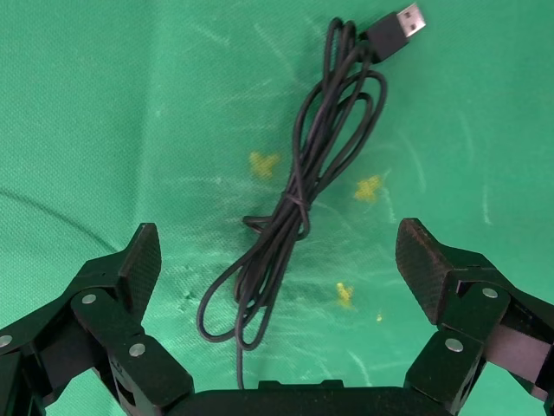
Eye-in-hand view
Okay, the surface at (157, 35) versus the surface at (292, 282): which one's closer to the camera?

surface at (157, 35)

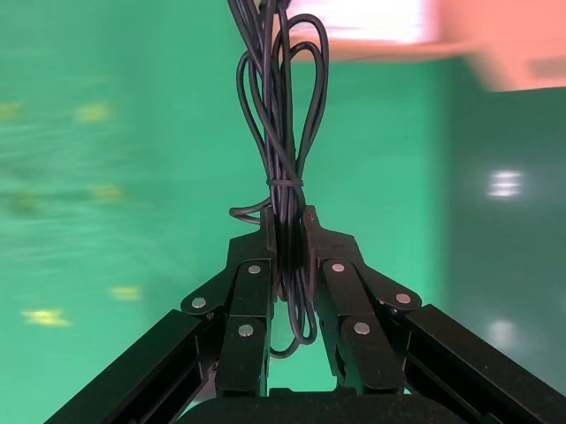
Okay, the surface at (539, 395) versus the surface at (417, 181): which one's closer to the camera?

surface at (539, 395)

